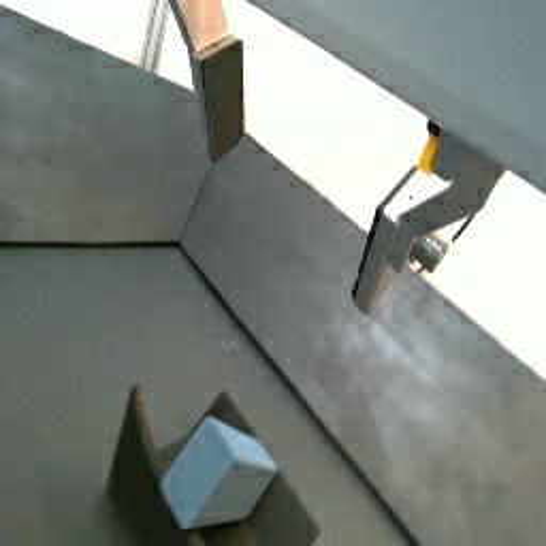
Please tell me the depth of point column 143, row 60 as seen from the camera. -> It's 928 millimeters away.
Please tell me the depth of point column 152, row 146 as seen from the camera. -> It's 511 millimeters away.
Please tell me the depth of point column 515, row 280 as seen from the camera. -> It's 417 millimeters away.
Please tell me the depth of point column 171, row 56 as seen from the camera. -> It's 887 millimeters away.
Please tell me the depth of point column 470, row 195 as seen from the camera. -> It's 92 millimeters away.
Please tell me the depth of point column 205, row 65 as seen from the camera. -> It's 118 millimeters away.
